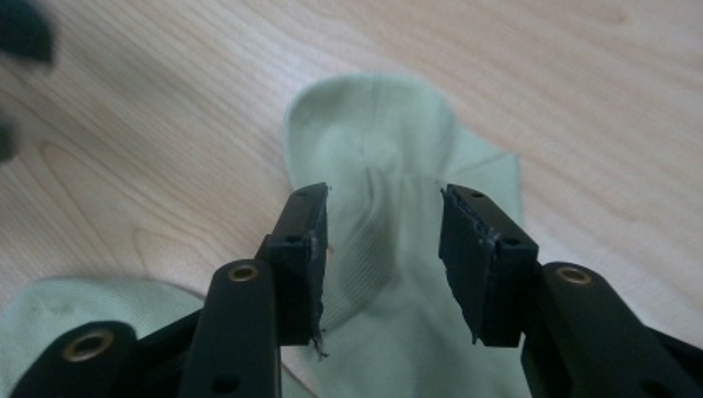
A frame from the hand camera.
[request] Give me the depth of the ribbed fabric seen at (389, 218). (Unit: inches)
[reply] Approximately 4.4 in.
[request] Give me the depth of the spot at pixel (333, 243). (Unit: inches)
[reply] Approximately 4.6 in.
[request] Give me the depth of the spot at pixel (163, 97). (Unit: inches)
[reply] Approximately 6.2 in.
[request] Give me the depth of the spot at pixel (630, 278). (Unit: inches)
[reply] Approximately 5.4 in.
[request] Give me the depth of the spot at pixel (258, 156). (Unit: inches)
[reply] Approximately 5.9 in.
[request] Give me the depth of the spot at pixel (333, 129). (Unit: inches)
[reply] Approximately 5.0 in.
